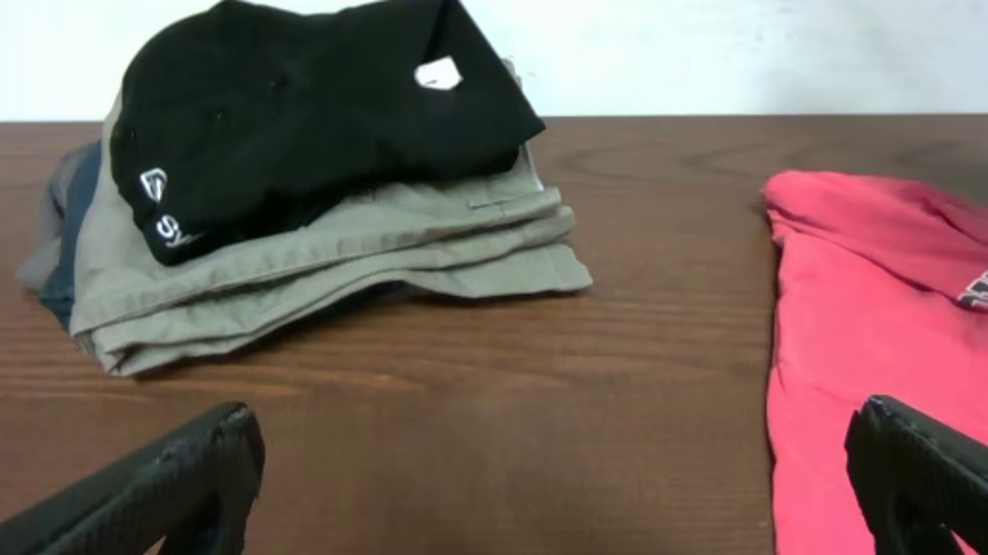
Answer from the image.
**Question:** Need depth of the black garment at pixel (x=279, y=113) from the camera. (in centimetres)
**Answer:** Roughly 33.6 cm.

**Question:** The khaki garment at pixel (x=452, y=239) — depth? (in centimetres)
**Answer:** I'd estimate 35.4 cm.

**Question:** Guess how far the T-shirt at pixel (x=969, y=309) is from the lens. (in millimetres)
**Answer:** Around 376 mm.

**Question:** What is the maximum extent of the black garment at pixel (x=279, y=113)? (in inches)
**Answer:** 9.0 in end to end.

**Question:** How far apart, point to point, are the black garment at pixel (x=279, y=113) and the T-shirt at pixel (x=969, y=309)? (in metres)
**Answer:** Just about 0.422 m.

